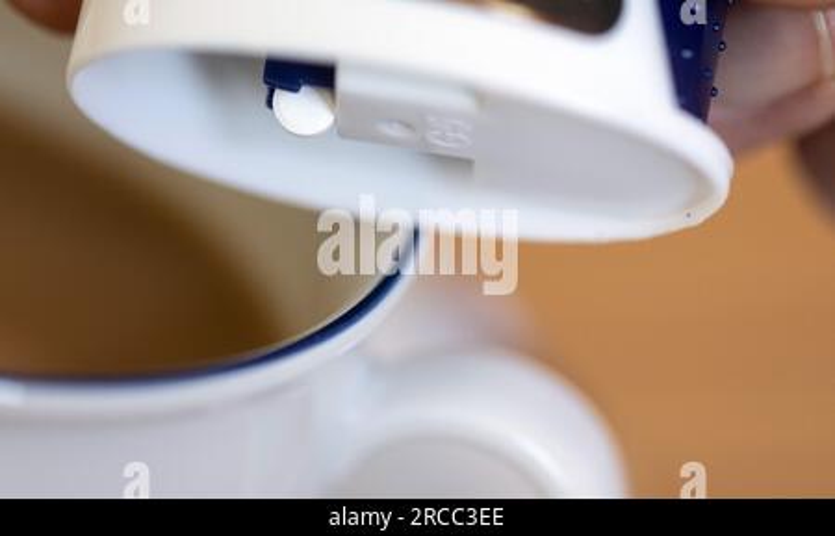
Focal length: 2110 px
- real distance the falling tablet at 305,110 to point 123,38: 2.0 centimeters
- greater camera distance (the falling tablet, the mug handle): the mug handle
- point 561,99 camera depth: 15.9 centimeters
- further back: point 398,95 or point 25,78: point 25,78
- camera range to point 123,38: 16.5 centimeters
